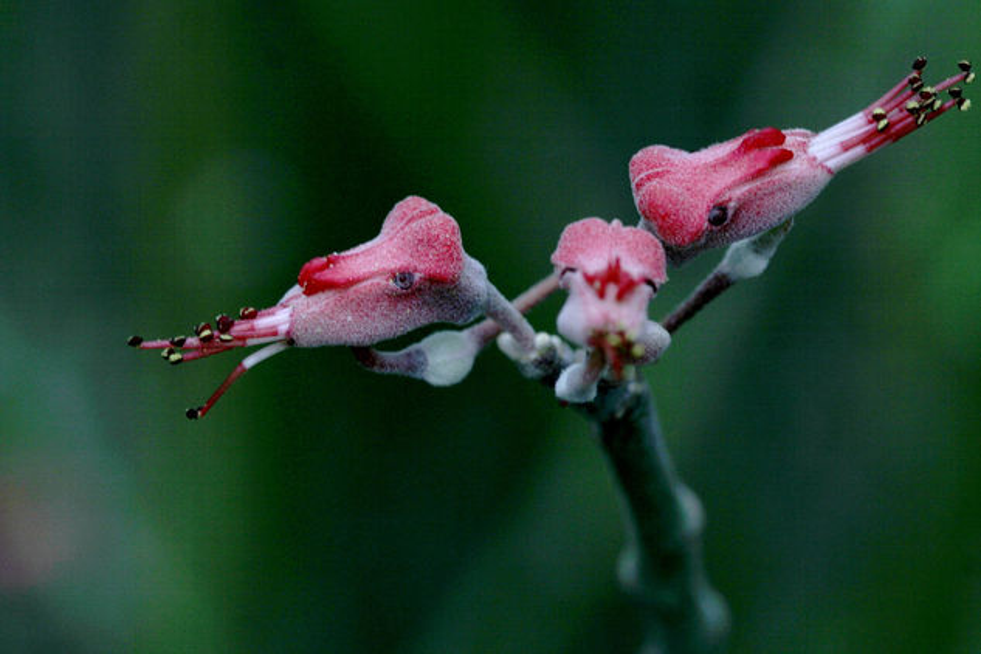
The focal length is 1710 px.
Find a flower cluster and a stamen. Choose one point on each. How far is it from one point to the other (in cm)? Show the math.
Flower cluster: pixel (581, 262), depth: about 9.2 cm
Stamen: pixel (887, 118), depth: about 10.1 cm
Difference across the image: about 2.1 cm
Depth difference = 10.1 - 9.2 = 0.9 cm
Distance = sqrt(difference across the image^2 + depth difference^2) = sqrt(2.1^2 + 0.9^2) = 2.3 cm
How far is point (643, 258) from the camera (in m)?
0.09
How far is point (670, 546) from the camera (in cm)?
11.9
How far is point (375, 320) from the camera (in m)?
0.10
